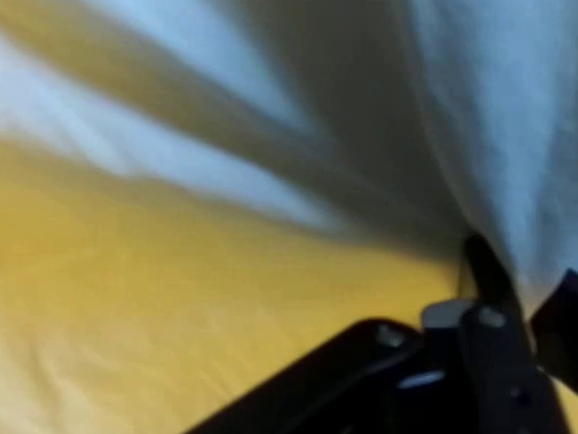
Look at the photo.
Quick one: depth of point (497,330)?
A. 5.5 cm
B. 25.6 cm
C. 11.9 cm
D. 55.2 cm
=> C
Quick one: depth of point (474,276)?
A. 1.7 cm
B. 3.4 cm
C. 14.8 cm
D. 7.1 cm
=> C
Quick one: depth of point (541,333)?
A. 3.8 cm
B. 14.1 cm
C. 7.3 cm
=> B
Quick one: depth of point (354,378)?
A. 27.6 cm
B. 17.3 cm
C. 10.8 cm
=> C
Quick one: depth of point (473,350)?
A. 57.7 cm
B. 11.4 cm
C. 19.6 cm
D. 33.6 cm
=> B
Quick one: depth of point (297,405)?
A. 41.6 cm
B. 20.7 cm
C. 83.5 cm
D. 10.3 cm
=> D
